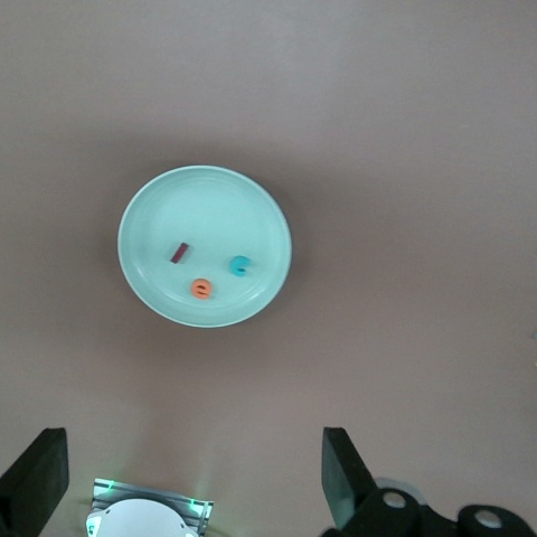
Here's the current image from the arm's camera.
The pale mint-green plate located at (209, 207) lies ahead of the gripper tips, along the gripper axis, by 34.4 centimetres.
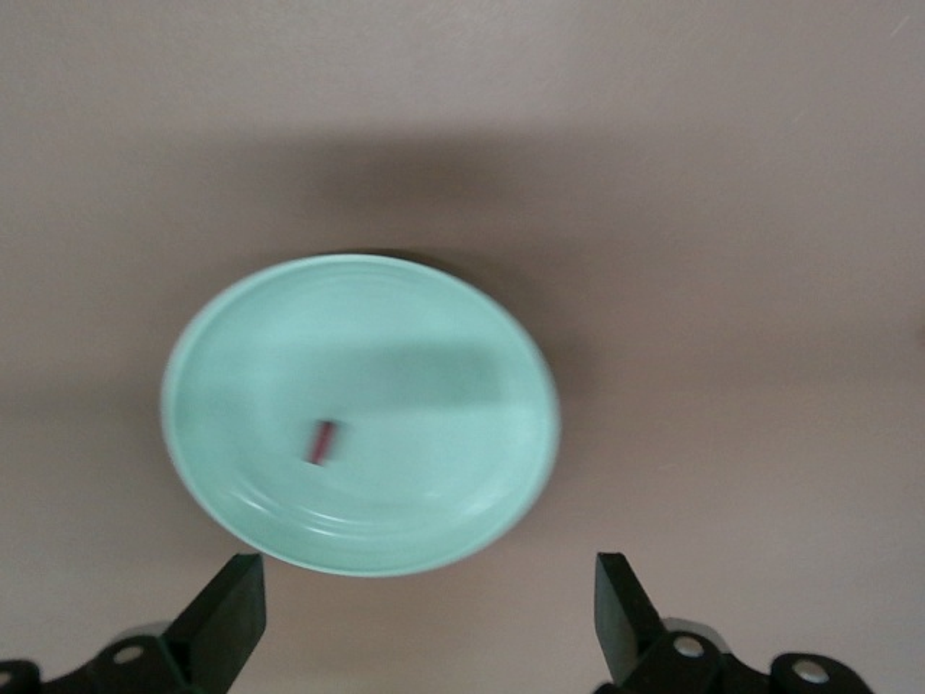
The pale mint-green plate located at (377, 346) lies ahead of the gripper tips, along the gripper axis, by 13.0 centimetres.
